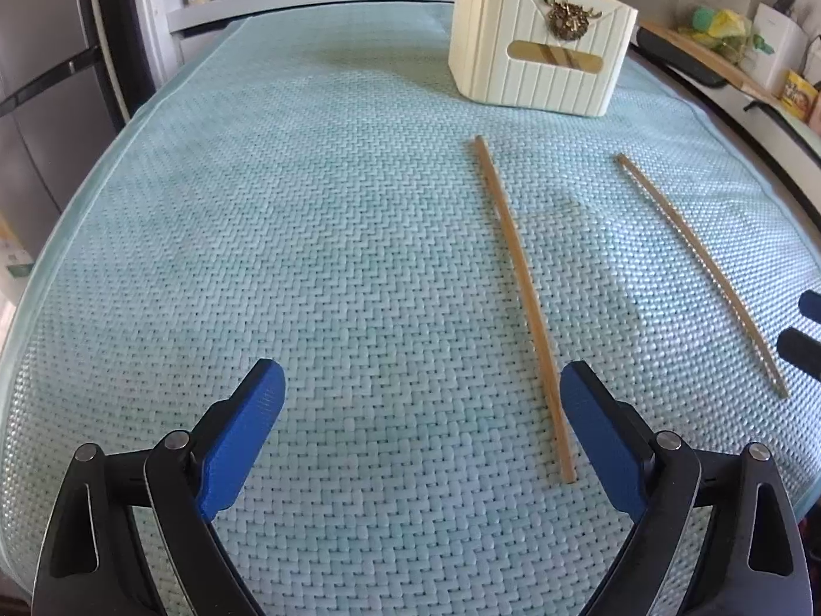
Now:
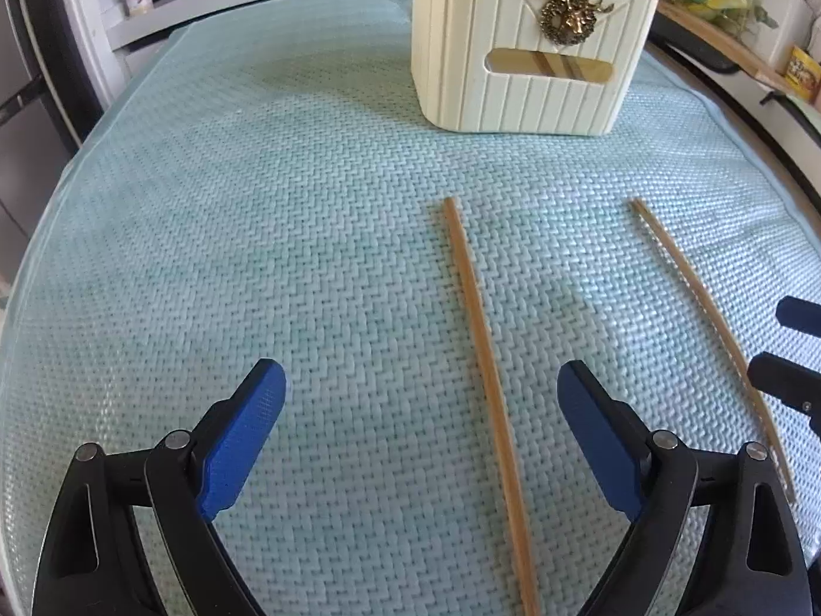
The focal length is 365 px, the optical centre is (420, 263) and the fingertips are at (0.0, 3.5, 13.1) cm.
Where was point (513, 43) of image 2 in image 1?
[528, 38]
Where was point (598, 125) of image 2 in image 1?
[593, 107]
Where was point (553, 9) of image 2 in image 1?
[557, 14]
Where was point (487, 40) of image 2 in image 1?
[509, 35]
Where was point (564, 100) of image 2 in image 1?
[566, 84]
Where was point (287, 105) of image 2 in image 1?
[351, 76]
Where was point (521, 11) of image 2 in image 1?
[534, 15]
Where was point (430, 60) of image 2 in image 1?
[467, 47]
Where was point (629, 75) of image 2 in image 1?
[617, 68]
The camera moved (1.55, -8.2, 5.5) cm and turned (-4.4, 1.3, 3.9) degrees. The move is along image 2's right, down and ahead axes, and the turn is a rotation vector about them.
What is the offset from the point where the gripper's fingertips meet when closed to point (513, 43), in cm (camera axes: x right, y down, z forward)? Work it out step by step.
Same point in image 1: (528, 38)
Lens distortion: too large to triangulate
Depth ≈ 18.6 cm
Right of the camera ≈ 5.6 cm
Down from the camera ≈ -13.3 cm
From the fingertips = (right, down, depth) - fingertips = (5.6, -13.3, 18.6) - (0.0, 3.5, 13.1) = (5.6, -16.8, 5.5) cm
Would closing now pinch that exact spot? no
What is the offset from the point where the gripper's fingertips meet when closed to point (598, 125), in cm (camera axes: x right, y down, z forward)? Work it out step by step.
Same point in image 1: (593, 107)
Lens distortion: too large to triangulate
Depth ≈ 24.2 cm
Right of the camera ≈ 13.7 cm
Down from the camera ≈ -10.6 cm
From the fingertips = (right, down, depth) - fingertips = (13.7, -10.6, 24.2) - (0.0, 3.5, 13.1) = (13.7, -14.1, 11.1) cm
Would closing now pinch that exact spot? no
